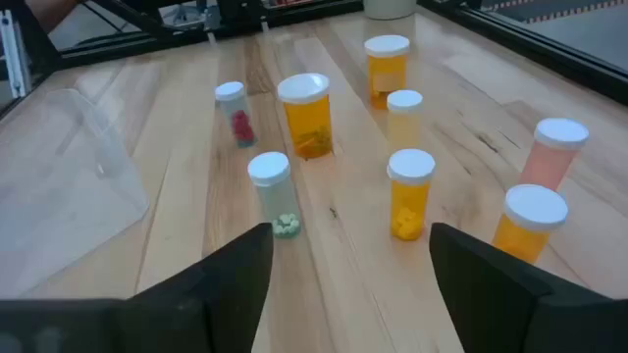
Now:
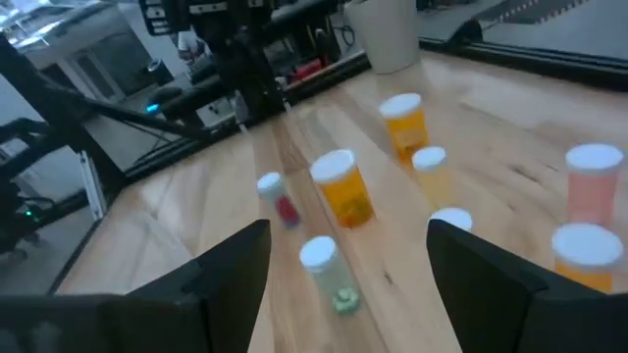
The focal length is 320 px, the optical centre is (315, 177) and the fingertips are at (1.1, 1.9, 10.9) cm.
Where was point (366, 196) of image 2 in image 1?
[329, 131]
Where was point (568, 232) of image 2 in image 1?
[522, 192]
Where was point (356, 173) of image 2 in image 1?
[325, 102]
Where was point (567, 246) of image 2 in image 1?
[519, 203]
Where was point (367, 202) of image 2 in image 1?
[328, 137]
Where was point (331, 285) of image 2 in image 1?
[273, 206]
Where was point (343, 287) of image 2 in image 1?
[286, 212]
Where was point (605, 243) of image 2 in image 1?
[555, 204]
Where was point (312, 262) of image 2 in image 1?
[260, 175]
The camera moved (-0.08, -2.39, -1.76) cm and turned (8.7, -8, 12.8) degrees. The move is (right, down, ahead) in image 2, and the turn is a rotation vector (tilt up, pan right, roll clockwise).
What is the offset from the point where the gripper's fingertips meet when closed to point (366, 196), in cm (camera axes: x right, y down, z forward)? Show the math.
Same point in image 1: (329, 131)
Lens distortion: small
Corrected for the turn = (329, 131) rotated by (-8.7, 8, -12.8) degrees = (368, 172)
Parallax in y = 172 - 196 = -24 px
Pixels from centre = 172 - 177 = -5 px
Depth = (focal length * move down - pixels from centre * move ahead) / parallax = (320 * (-2.39) - (-5) * (-1.76)) / (-24) = (-764.8 - 8.8) / (-24) = -773.6 / (-24) = 32.2 cm
Right of the camera = (x - centre x) * depth / focal length = (366 - 315) * 32.2 / 320 = 5.1 cm
Down from the camera = (y - centre y) * depth / focal length = (196 - 177) * 32.2 / 320 = 1.9 cm
From the fingertips = (right, down, depth) - fingertips = (5.1, 1.9, 32.2) - (1.1, 1.9, 10.9) = (4.0, 0.0, 21.3) cm
Between the fingers? no
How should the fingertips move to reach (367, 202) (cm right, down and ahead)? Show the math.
Same point in image 1: (328, 137)
Lens distortion: small
Corrected for the turn = (328, 137) rotated by (-8.7, 8, -12.8) degrees = (369, 178)
Parallax in y = 178 - 202 = -24 px
Pixels from centre = 178 - 177 = 1 px
Depth = (focal length * move down - pixels from centre * move ahead) / parallax = (320 * (-2.39) - 1 * (-1.76)) / (-24) = (-764.8 - (-1.76)) / (-24) = -763.04 / (-24) = 31.8 cm
Right of the camera = (x - centre x) * depth / focal length = (367 - 315) * 31.8 / 320 = 5.2 cm
Down from the camera = (y - centre y) * depth / focal length = (202 - 177) * 31.8 / 320 = 2.5 cm
From the fingertips = (right, down, depth) - fingertips = (5.2, 2.5, 31.8) - (1.1, 1.9, 10.9) = (4.1, 0.6, 20.9) cm
Between the fingers? no
